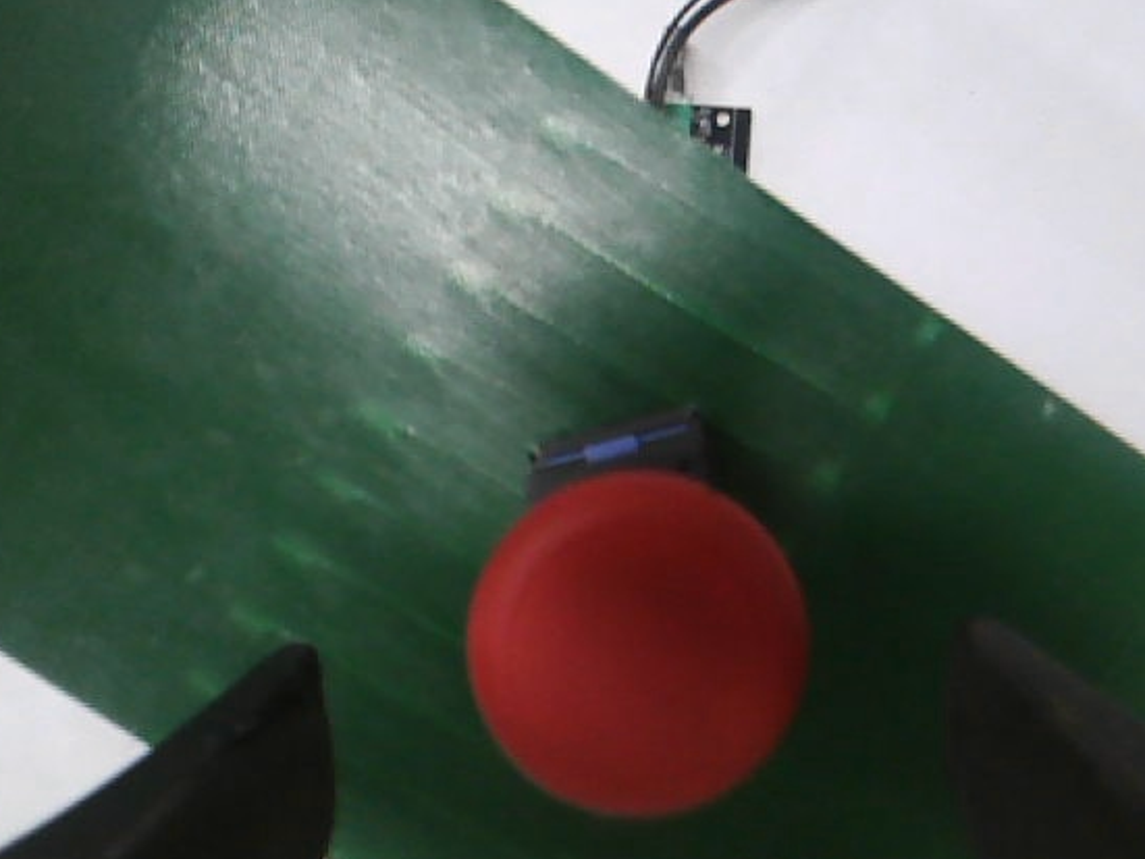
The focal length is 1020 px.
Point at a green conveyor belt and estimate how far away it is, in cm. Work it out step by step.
Position in the image: (323, 240)
Edges: (336, 842), (756, 190)
Size in pixels = √((756 − 336)² + (842 − 190)²) = 776 px
True size ≈ 14.2 cm
Distance from the camera = focal length × true size / size in pixels = 1020 × 14.2 / 776 = 18.7 cm
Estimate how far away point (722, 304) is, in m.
0.180
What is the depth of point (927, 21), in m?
0.244
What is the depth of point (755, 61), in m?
0.244
